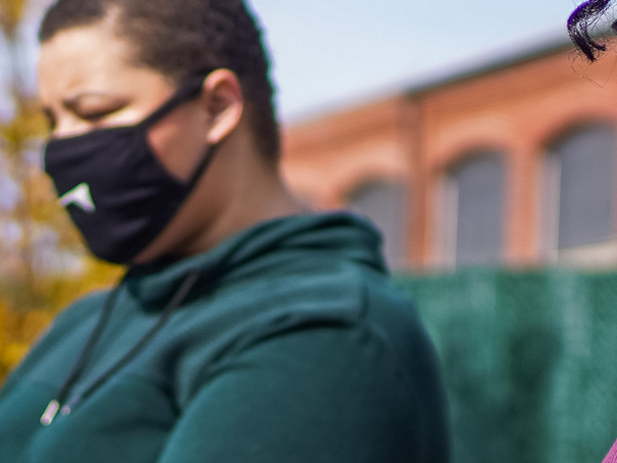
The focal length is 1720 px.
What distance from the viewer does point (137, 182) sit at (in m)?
2.97

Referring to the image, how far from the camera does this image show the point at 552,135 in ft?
65.7

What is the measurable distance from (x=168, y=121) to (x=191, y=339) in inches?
20.1

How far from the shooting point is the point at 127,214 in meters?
2.99

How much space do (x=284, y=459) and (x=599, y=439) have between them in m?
5.90

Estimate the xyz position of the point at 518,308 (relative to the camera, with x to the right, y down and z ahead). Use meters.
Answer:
(1.05, 0.39, 8.64)

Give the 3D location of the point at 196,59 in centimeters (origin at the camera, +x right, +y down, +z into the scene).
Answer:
(-20, -30, 304)

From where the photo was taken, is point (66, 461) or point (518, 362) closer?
point (66, 461)

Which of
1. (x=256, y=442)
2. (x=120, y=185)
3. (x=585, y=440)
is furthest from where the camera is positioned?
(x=585, y=440)

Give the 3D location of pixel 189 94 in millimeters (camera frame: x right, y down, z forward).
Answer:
(-208, -237, 3015)

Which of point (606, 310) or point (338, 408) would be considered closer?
point (338, 408)

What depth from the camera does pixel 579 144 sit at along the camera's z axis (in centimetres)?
1988

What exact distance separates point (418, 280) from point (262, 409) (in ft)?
23.1

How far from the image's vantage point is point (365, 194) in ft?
76.9

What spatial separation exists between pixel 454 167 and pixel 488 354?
13.2m

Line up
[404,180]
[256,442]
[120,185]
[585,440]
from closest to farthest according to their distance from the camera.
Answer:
[256,442], [120,185], [585,440], [404,180]

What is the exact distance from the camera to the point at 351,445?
7.97 feet

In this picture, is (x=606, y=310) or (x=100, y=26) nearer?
(x=100, y=26)

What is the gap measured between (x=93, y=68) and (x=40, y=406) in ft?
1.95

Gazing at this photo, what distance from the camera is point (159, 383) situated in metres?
2.63

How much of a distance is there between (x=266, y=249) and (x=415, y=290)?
668 centimetres

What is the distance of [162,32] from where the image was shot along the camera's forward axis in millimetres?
3012

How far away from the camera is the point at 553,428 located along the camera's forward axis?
8261 mm
